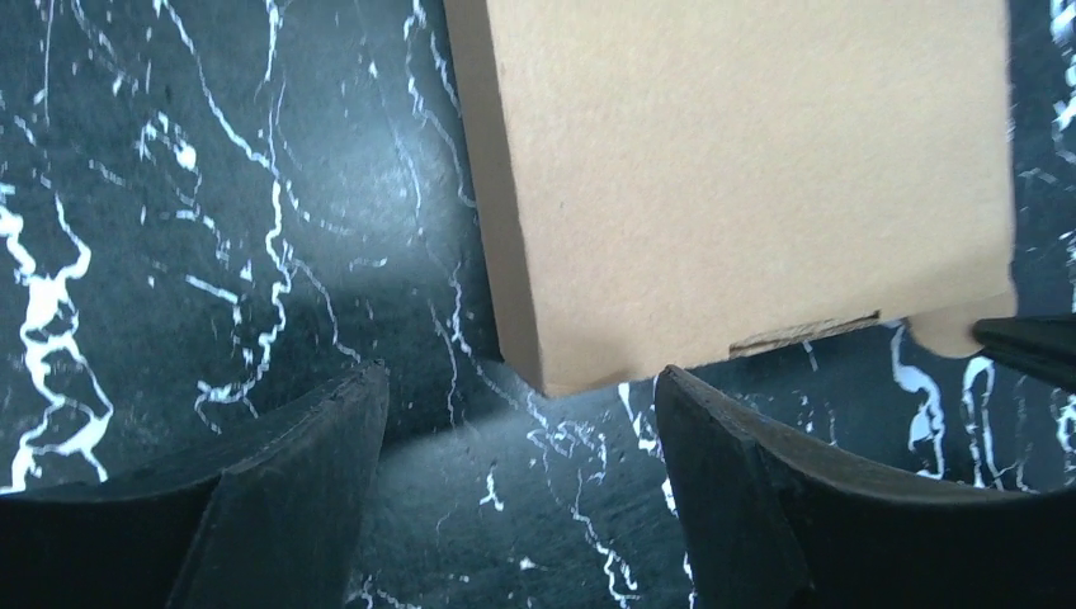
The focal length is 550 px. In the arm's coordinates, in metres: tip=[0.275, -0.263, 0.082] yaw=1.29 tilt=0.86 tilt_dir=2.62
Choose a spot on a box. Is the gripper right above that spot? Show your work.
Box: pixel (741, 168)
Where the gripper would land: (476, 347)
Offset right in the image ≈ 0.069 m
Offset up in the image ≈ 0.060 m
Image right, in the arm's axes = (cos(yaw), sin(yaw)) = (cos(1.29), sin(1.29)) = (0.277, 0.961)
Image up, in the arm's axes = (-sin(yaw), cos(yaw)) = (-0.961, 0.277)
Move = offset right × image right + offset up × image up = 0.069 × (0.277, 0.961) + 0.060 × (-0.961, 0.277) = (-0.039, 0.083) m
Target = tip + move = (0.275, -0.263) + (-0.039, 0.083) = (0.236, -0.180) m
Length of the move = √((-0.039)² + 0.083²) = 0.092 m
Lined up (within 0.02 m)? 0.092 ≥ 0.02, so no
